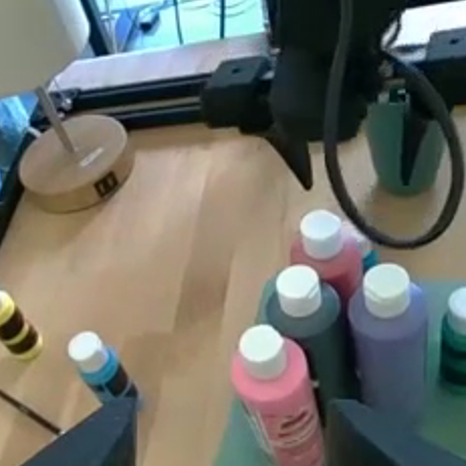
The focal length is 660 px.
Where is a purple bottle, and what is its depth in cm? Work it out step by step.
Pixel: (390, 305)
Edge pixels: (356, 346), (426, 346)
Size in pixels = 426 − 356 = 70 px
Physical size ≈ 4.5 cm
Depth = focal length × physical size ÷ size in pixels = 660 × 4.5 ÷ 70 = 42.4 cm
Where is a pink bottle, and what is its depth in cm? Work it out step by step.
Pixel: (269, 366)
Edge pixels: (246, 411), (313, 395)
Size in pixels = √((313 − 246)² + (411 − 395)²) = 69 px
Physical size ≈ 4.4 cm
Depth = focal length × physical size ÷ size in pixels = 660 × 4.4 ÷ 69 = 42.1 cm
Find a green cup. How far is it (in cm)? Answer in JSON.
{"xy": [386, 148], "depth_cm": 60.5}
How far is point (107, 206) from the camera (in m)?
0.764
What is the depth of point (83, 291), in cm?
69.5
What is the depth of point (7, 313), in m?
0.611
